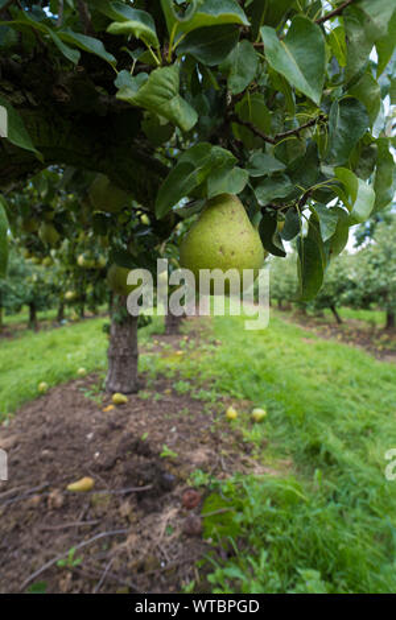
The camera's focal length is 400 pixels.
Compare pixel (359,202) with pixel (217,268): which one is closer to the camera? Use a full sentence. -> Pixel (359,202) and pixel (217,268) differ in depth, and the closer of them is pixel (359,202).
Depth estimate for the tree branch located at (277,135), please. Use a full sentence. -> The range from the camera to the tree branch located at (277,135) is 16.8 inches.
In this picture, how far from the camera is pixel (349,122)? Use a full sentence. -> Measured from the camera, pixel (349,122) is 15.2 inches away.
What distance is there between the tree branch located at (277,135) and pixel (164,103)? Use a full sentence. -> The distance from the tree branch located at (277,135) to pixel (164,103) is 5.6 inches.
